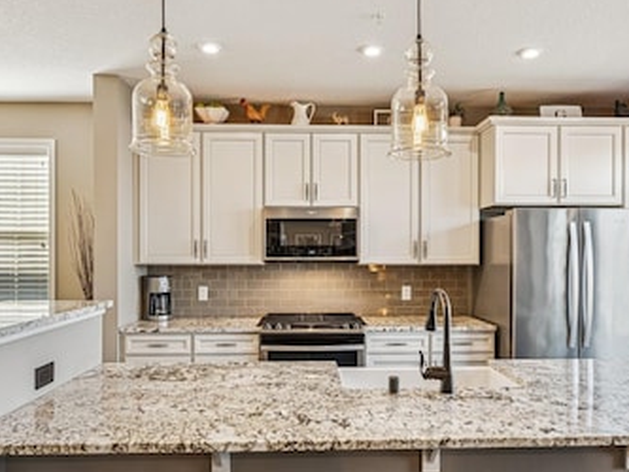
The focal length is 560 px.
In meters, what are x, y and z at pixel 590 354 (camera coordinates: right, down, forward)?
(1.81, 0.78, 3.64)

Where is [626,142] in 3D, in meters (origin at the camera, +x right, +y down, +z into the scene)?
(2.24, -0.67, 4.04)

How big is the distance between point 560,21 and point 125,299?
3.23 metres

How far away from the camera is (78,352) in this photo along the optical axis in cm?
236

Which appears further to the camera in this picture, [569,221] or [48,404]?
[569,221]

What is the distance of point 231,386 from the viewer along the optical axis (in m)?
2.05

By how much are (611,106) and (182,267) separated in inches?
143

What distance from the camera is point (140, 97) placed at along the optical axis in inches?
78.9

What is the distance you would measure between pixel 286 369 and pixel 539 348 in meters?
2.04

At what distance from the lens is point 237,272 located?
4.52m

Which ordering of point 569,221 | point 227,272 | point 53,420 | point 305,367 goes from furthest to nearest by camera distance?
1. point 227,272
2. point 569,221
3. point 305,367
4. point 53,420

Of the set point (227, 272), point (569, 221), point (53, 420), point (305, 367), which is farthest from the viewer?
point (227, 272)

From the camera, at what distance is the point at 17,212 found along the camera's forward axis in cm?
464

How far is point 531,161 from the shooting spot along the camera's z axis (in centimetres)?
400

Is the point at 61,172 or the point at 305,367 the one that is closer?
the point at 305,367

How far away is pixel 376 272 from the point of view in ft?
15.0

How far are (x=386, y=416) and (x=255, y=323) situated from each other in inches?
101

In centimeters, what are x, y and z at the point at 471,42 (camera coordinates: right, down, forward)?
(91, -111, 327)

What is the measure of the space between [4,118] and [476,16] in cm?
372

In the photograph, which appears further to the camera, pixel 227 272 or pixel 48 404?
pixel 227 272

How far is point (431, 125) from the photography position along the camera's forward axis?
205 centimetres

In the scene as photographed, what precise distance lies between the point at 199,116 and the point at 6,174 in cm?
169

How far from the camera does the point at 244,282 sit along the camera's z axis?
4528mm
